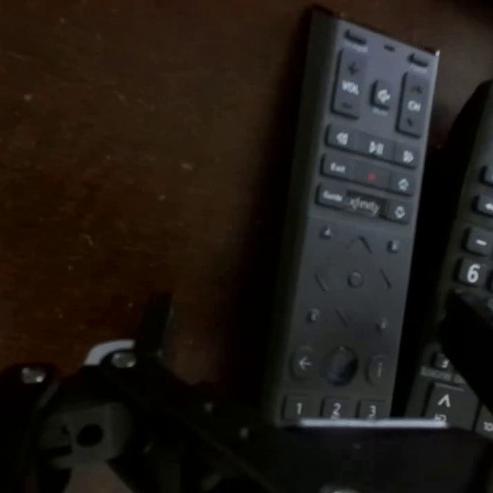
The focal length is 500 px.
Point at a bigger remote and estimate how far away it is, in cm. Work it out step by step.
Position in the image: (370, 74)
Edges: (286, 216), (413, 233)
Size in pixels = √((413 - 286)² + (233 - 216)²) = 128 px
Actual size ≈ 4.2 cm
Depth = focal length · actual size / size in pixels = 500 · 4.2 / 128 = 16.4 cm
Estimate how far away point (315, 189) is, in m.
0.150
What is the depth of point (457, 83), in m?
0.189
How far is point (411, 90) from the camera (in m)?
0.161
